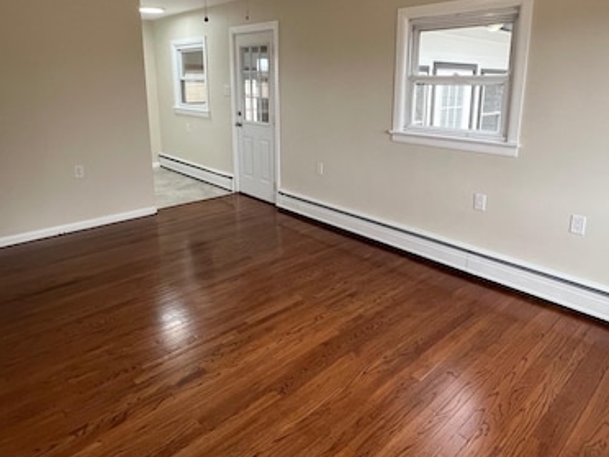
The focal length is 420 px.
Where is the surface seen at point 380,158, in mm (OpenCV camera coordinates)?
(701, -667, 3785)

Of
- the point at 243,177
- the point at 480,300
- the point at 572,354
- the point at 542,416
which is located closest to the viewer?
the point at 542,416

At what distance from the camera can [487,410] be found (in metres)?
2.07

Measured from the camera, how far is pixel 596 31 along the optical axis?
232cm

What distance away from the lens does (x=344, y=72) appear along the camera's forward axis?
151 inches

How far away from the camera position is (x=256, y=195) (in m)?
5.40

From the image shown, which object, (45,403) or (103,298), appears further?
(103,298)

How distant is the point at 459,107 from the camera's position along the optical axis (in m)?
3.25

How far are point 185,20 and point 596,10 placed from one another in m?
5.08

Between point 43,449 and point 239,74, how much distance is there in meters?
4.22

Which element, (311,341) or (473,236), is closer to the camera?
(311,341)

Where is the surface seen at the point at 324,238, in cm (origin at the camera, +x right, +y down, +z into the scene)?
(21, 6, 413)

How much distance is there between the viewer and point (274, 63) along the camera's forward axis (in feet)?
14.8

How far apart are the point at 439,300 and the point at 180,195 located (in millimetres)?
3697

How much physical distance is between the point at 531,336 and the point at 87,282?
3.05 meters

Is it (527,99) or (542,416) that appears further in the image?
(527,99)

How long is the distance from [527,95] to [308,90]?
2.20 m

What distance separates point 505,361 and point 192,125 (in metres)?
5.19

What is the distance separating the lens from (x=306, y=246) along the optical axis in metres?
3.92

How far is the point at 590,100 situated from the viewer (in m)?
2.45

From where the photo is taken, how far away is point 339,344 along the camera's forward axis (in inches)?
99.9

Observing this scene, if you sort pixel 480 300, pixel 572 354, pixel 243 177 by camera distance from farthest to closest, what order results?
pixel 243 177
pixel 480 300
pixel 572 354

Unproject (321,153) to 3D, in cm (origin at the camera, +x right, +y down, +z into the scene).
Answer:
(19, -82, 435)
